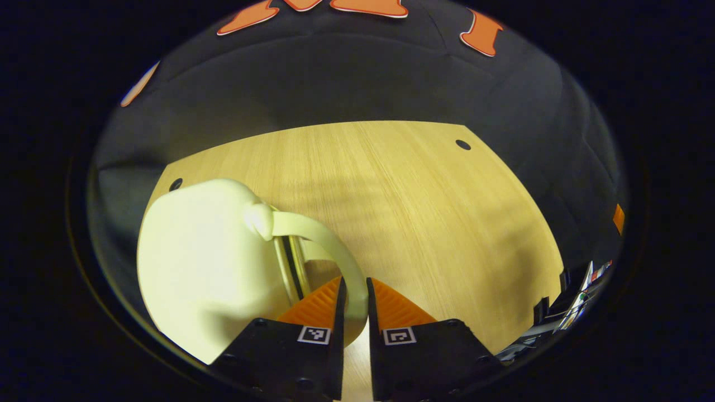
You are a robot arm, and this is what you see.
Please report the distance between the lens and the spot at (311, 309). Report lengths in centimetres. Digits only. 8.8
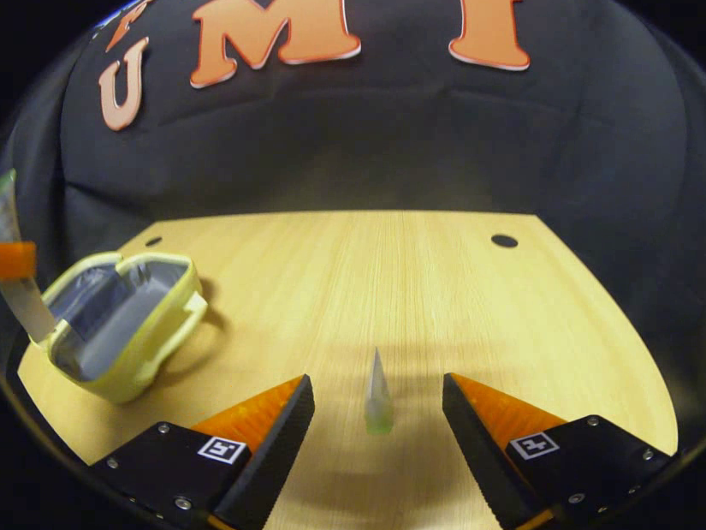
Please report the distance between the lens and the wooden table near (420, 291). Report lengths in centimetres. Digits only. 37.0
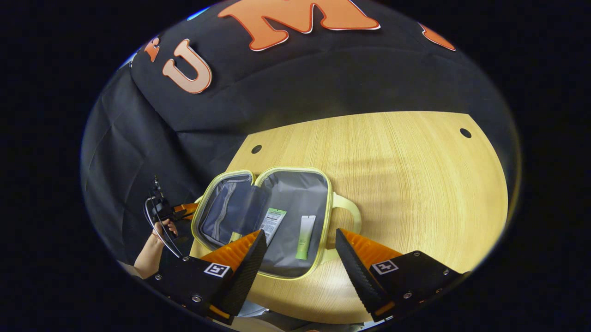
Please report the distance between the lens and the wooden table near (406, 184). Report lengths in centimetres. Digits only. 29.0
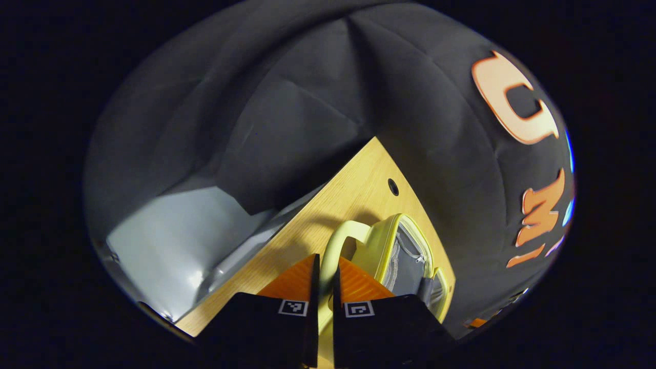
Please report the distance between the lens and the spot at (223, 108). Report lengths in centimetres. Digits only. 34.0
